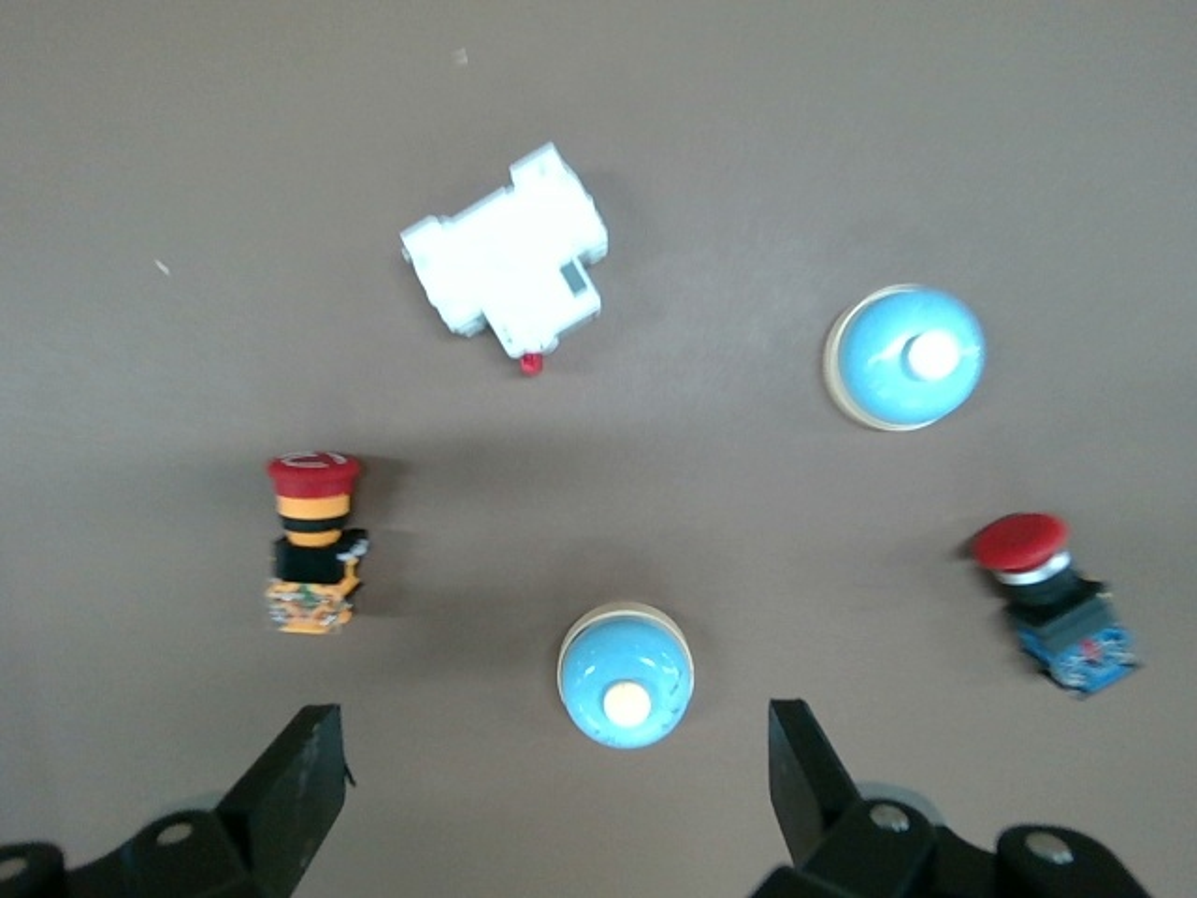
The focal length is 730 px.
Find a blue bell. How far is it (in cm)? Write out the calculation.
Location: (623, 676)
Edges: (625, 608), (625, 749)
Span in the image = 749 - 608 = 141 px
Real span ≈ 6.1 cm
Distance from the camera = focal length · real span / span in the image = 730 · 6.1 / 141 = 31.6 cm
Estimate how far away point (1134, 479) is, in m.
0.336
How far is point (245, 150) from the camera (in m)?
0.325
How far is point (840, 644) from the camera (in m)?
0.345
